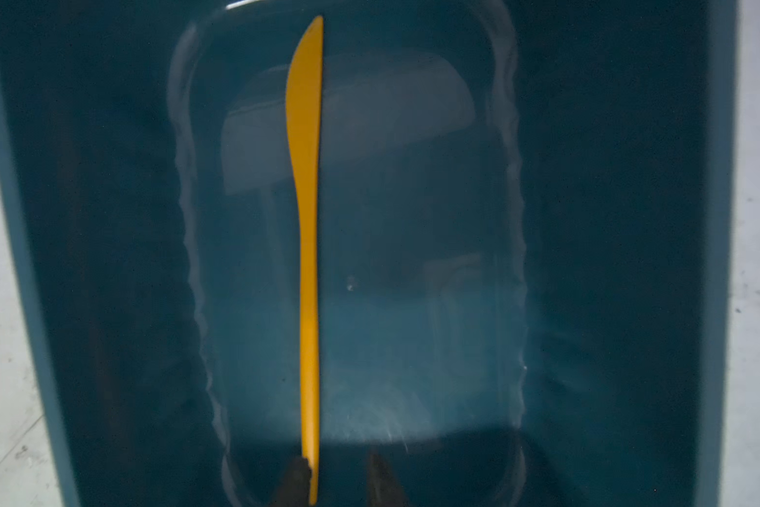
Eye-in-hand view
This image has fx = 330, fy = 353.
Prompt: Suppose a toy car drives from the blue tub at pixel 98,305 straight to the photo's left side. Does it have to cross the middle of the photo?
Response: No.

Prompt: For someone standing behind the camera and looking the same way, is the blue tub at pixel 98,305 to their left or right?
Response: Left.

